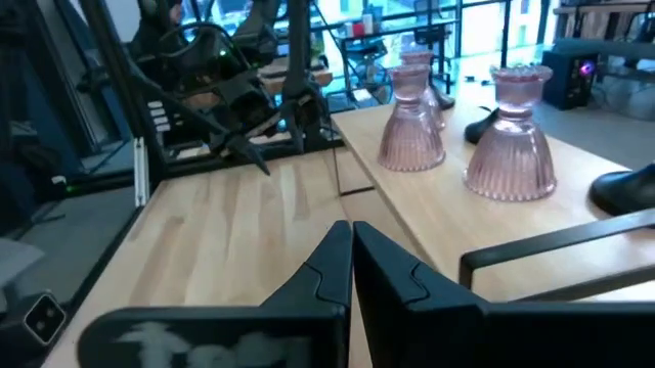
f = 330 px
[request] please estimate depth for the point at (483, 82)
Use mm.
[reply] Approximately 3937 mm
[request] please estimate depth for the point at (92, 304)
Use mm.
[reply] Approximately 425 mm
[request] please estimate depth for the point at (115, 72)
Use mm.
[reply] Approximately 633 mm
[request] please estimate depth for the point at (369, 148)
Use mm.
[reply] Approximately 390 mm
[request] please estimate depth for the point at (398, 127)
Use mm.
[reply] Approximately 325 mm
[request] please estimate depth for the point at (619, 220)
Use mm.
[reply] Approximately 173 mm
